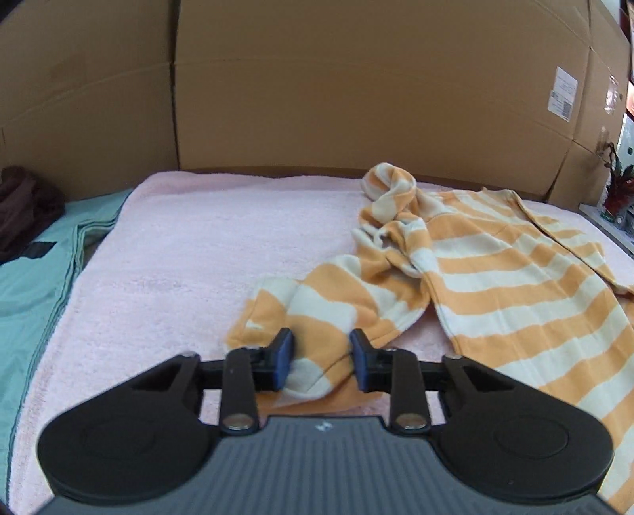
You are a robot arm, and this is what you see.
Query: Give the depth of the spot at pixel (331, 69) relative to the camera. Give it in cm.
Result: Roughly 29.4 cm.
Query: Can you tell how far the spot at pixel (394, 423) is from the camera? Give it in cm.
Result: Roughly 6.1 cm.
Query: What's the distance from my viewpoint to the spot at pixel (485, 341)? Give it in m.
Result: Roughly 0.178 m.
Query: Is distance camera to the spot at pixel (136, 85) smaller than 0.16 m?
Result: No.
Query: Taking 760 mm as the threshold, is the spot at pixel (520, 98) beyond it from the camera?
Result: No.
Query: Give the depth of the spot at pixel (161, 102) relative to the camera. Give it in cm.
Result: Roughly 29.4 cm.
